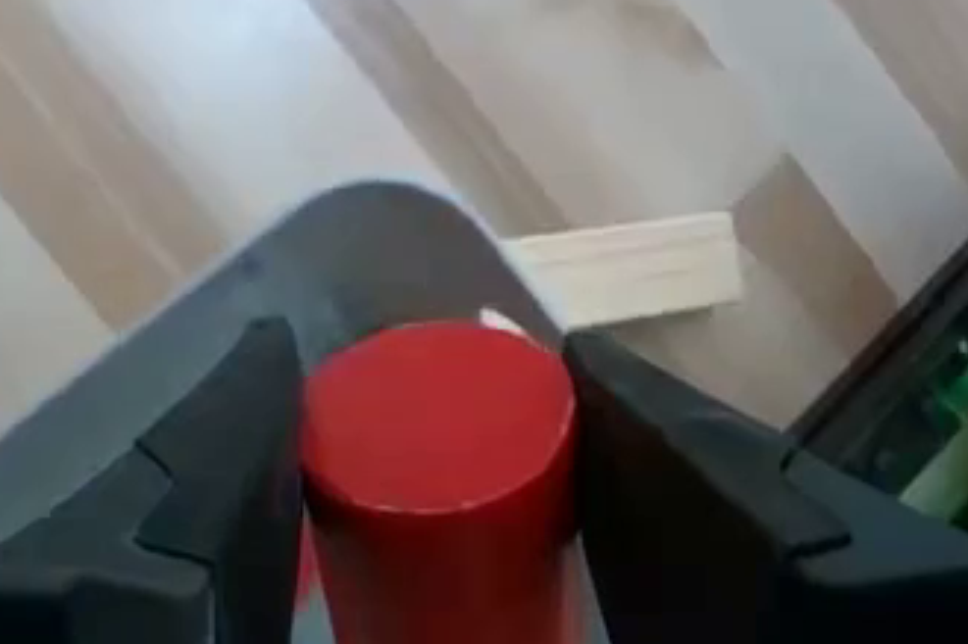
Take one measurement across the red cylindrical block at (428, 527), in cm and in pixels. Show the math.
True size ≈ 2.5 cm
Edge pixels: (315, 532), (571, 522)
Size in the image = √((571 - 315)² + (532 - 522)²) = 256 px
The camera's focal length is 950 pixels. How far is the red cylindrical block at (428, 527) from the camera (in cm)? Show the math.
Depth = focal length × true size / size in the image = 950 × 2.5 / 256 = 9.3 cm
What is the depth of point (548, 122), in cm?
26.0
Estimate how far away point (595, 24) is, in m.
0.265
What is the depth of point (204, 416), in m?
0.081
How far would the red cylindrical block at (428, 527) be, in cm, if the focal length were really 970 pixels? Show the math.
Depth = focal length × true size / size in the image = 970 × 2.5 / 256 = 9.5 cm
